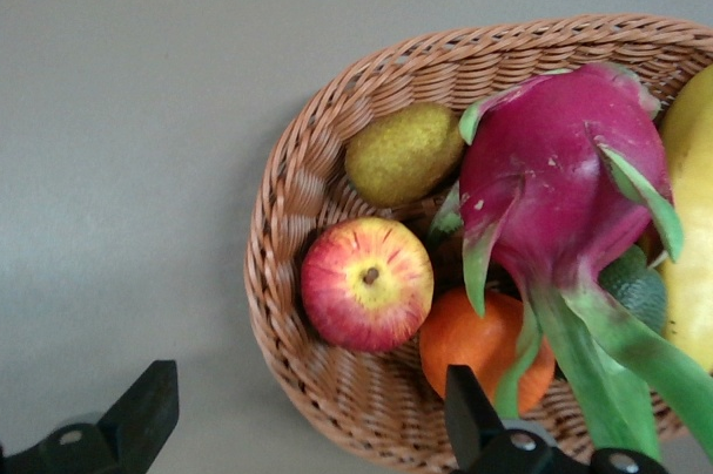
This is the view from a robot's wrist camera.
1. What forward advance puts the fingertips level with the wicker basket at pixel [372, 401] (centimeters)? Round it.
9
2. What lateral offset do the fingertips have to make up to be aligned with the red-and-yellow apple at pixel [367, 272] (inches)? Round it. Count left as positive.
-1
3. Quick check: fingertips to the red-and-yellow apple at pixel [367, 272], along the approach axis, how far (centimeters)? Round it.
7
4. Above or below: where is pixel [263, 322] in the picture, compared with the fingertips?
above
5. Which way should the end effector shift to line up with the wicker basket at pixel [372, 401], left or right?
right
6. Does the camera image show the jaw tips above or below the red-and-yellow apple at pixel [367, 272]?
below
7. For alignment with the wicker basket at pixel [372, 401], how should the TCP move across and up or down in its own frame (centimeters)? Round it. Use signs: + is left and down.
(-3, 5)
